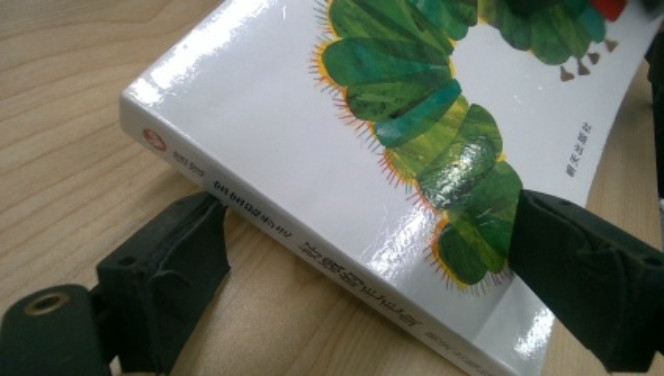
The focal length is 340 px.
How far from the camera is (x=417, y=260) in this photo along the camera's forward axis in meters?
0.085

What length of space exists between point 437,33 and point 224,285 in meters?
0.106

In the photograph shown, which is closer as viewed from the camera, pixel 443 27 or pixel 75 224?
pixel 75 224

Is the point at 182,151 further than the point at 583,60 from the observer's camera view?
No

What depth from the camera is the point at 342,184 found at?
0.085 meters

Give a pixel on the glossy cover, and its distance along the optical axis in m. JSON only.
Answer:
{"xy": [313, 157], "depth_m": 0.084}

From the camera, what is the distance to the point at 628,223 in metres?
0.171

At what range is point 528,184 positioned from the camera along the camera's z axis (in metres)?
0.106

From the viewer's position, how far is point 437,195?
92mm

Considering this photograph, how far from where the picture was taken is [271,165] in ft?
0.263

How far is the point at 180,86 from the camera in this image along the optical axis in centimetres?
7.9

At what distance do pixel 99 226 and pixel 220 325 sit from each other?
0.145ft

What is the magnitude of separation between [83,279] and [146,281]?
4.6 cm

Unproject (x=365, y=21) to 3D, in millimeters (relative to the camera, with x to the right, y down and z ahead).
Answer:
(10, -51, 103)

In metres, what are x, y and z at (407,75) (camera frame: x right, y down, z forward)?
(0.023, -0.034, 0.103)

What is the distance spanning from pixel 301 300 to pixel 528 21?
0.143 m

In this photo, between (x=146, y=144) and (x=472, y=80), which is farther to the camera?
(x=472, y=80)

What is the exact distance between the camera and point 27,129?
10.3 centimetres
